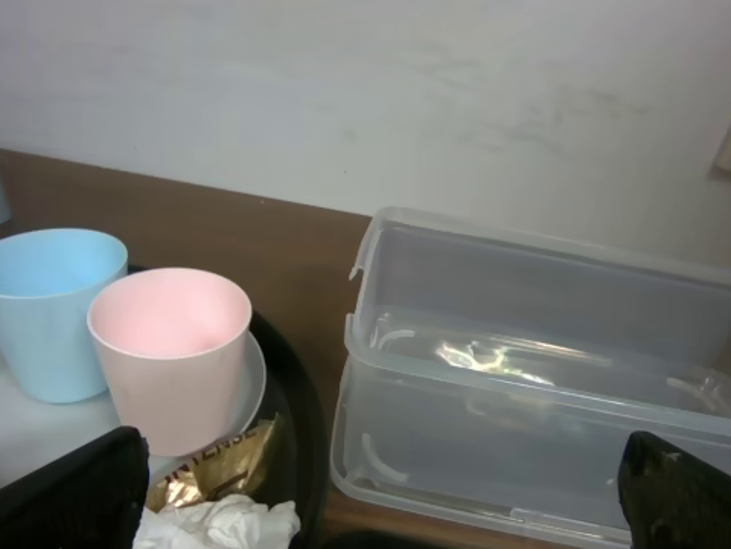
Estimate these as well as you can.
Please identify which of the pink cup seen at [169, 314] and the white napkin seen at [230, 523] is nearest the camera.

white napkin

